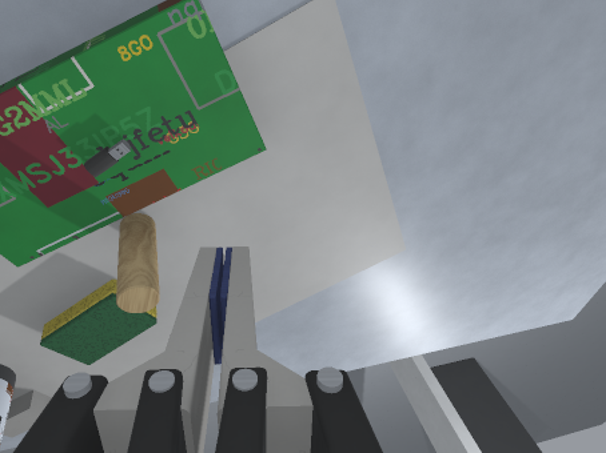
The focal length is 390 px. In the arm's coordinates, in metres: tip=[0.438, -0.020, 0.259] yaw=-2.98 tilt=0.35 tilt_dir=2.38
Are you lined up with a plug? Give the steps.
Plug: pixel (107, 157)
Going straight down, the gripper lands at: (181, 84)
Offset right in the image ≈ -0.055 m
Offset up in the image ≈ -0.041 m
Image right, in the arm's axes = (cos(yaw), sin(yaw)) = (cos(-2.98), sin(-2.98)) = (-0.987, -0.161)
Image up, in the arm's axes = (-sin(yaw), cos(yaw)) = (0.161, -0.987)
Move = offset right × image right + offset up × image up = -0.055 × (-0.987, -0.161) + (-0.041) × (0.161, -0.987) = (0.048, 0.049) m
New position = tip + move = (0.438, -0.020) + (0.048, 0.049) = (0.486, 0.029) m
Length of the move = √(0.048² + 0.049²) = 0.069 m
Lined up (within 0.02 m)? 0.069 ≥ 0.02, so no
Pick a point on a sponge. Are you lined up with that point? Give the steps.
Sponge: pixel (95, 327)
Going straight down, the gripper lands at: (181, 84)
Offset right in the image ≈ -0.113 m
Offset up in the image ≈ -0.223 m
Image right, in the arm's axes = (cos(yaw), sin(yaw)) = (cos(-2.98), sin(-2.98)) = (-0.987, -0.161)
Image up, in the arm's axes = (-sin(yaw), cos(yaw)) = (0.161, -0.987)
Move = offset right × image right + offset up × image up = -0.113 × (-0.987, -0.161) + (-0.223) × (0.161, -0.987) = (0.076, 0.238) m
New position = tip + move = (0.438, -0.020) + (0.076, 0.238) = (0.514, 0.218) m
Length of the move = √(0.076² + 0.238²) = 0.250 m
Lined up (within 0.02 m)? 0.250 ≥ 0.02, so no
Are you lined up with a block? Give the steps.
Block: pixel (24, 412)
Going straight down, the gripper lands at: (181, 84)
Offset right in the image ≈ -0.223 m
Offset up in the image ≈ -0.350 m
Image right, in the arm's axes = (cos(yaw), sin(yaw)) = (cos(-2.98), sin(-2.98)) = (-0.987, -0.161)
Image up, in the arm's axes = (-sin(yaw), cos(yaw)) = (0.161, -0.987)
Move = offset right × image right + offset up × image up = -0.223 × (-0.987, -0.161) + (-0.350) × (0.161, -0.987) = (0.164, 0.381) m
New position = tip + move = (0.438, -0.020) + (0.164, 0.381) = (0.602, 0.361) m
Length of the move = √(0.164² + 0.381²) = 0.415 m
Lined up (within 0.02 m)? 0.415 ≥ 0.02, so no
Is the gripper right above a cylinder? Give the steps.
Cylinder: pixel (138, 264)
Going straight down, the gripper lands at: (181, 84)
Offset right in the image ≈ -0.051 m
Offset up in the image ≈ -0.113 m
Image right, in the arm's axes = (cos(yaw), sin(yaw)) = (cos(-2.98), sin(-2.98)) = (-0.987, -0.161)
Image up, in the arm's axes = (-sin(yaw), cos(yaw)) = (0.161, -0.987)
Move = offset right × image right + offset up × image up = -0.051 × (-0.987, -0.161) + (-0.113) × (0.161, -0.987) = (0.032, 0.120) m
New position = tip + move = (0.438, -0.020) + (0.032, 0.120) = (0.470, 0.100) m
Length of the move = √(0.032² + 0.120²) = 0.124 m
Lined up (within 0.02 m)? 0.124 ≥ 0.02, so no
